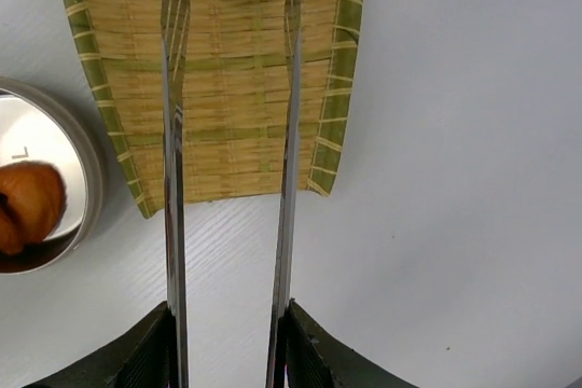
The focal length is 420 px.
Does the direction the gripper faces take it within 1.1 inches of the yellow woven tray near 227,152?
[a] Yes [b] No
b
How far is the yellow woven tray near 227,152 beyond where the jaws currently end, along the gripper axis?
[a] 2.9 inches [b] 5.8 inches
b
